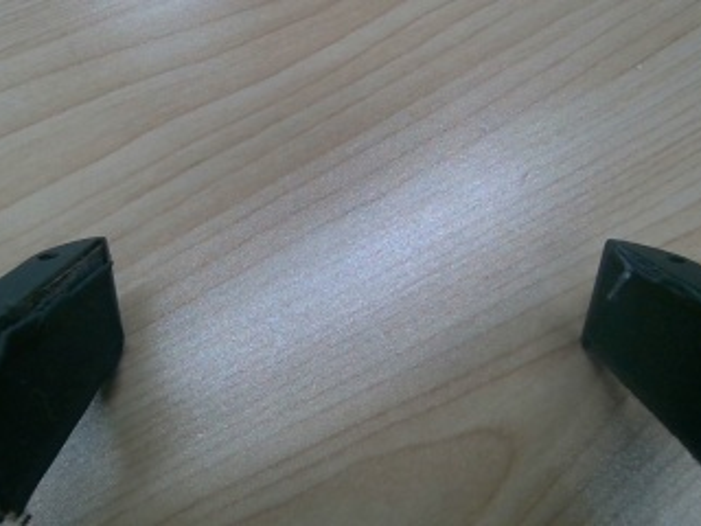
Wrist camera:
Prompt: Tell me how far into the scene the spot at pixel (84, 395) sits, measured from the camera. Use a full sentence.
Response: Relative to the camera, the spot at pixel (84, 395) sits at a depth of 7.4 cm.

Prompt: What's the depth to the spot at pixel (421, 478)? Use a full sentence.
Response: The depth of the spot at pixel (421, 478) is 9.4 cm.

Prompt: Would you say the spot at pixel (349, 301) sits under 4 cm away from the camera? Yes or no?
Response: no

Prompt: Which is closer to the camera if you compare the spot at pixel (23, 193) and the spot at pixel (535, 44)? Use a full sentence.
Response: Of the spot at pixel (535, 44) and the spot at pixel (23, 193), the one nearer the lens is the spot at pixel (23, 193).

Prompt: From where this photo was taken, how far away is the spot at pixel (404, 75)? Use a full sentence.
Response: The spot at pixel (404, 75) appears at a camera distance of 12.9 cm.

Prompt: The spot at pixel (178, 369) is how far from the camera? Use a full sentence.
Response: The spot at pixel (178, 369) sits 9.7 cm from the camera.

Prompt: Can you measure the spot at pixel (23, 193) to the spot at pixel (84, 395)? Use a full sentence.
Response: Taking depth into account, the spot at pixel (23, 193) and the spot at pixel (84, 395) are 6.2 cm apart.

